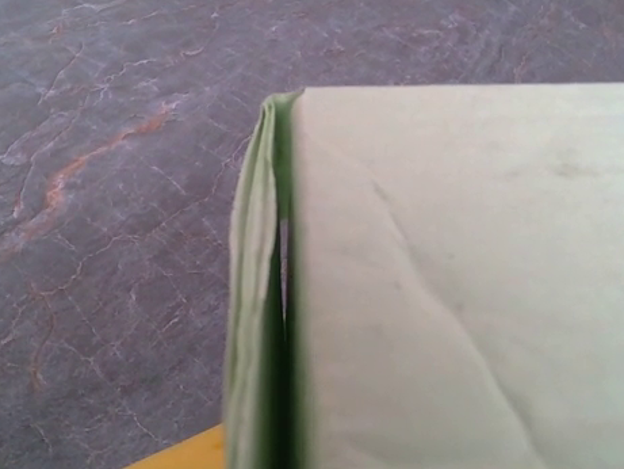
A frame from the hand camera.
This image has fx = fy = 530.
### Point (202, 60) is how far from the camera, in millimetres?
Close to 308 mm.

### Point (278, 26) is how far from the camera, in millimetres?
Close to 347 mm.

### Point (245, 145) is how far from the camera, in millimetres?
Close to 276 mm.

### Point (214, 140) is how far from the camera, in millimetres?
Close to 273 mm.

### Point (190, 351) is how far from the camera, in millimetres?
Close to 203 mm.

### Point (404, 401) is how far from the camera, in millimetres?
Close to 65 mm.

